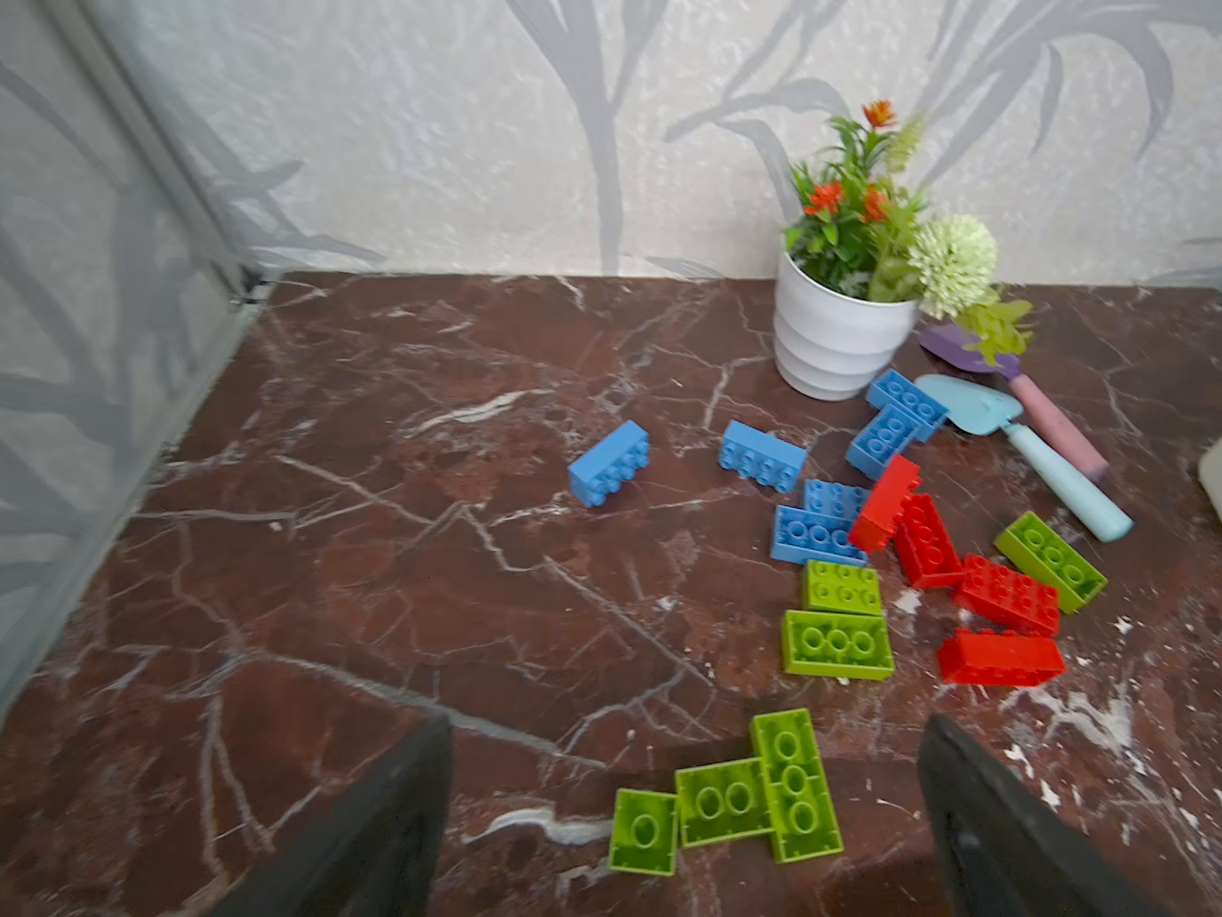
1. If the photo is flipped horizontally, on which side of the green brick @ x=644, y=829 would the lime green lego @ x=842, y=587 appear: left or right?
Left.
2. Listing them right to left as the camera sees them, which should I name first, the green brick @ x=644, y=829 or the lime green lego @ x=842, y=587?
The lime green lego.
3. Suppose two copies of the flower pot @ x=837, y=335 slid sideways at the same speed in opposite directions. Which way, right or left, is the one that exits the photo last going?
Left.
